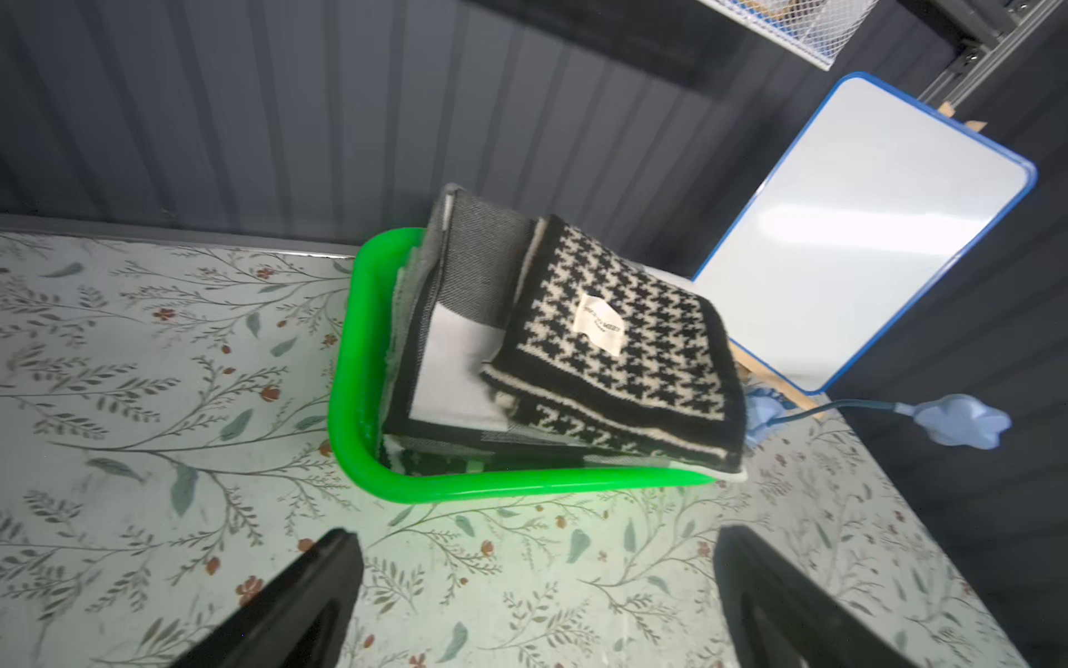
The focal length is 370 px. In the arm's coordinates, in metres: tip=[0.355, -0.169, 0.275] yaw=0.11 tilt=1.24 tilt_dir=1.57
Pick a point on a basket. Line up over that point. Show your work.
Basket: pixel (384, 254)
Going straight down, the gripper lands at: (425, 653)
Error right in the picture ~ -0.103 m
Error up in the picture ~ 0.277 m
Picture right, in the arm's axes = (cos(yaw), sin(yaw)) = (cos(0.11), sin(0.11)) = (0.994, 0.110)
Picture up, in the arm's axes = (-sin(yaw), cos(yaw)) = (-0.110, 0.994)
Move = error right * picture right + error up * picture up = -0.103 * (0.994, 0.110) + 0.277 * (-0.110, 0.994) = (-0.133, 0.264) m
New position = tip + move = (0.355, -0.169) + (-0.133, 0.264) = (0.222, 0.095) m
Distance to move = sqrt((-0.133)**2 + 0.264**2) = 0.296 m
Lined up before the move (within 0.02 m)? 0.296 >= 0.02, so no
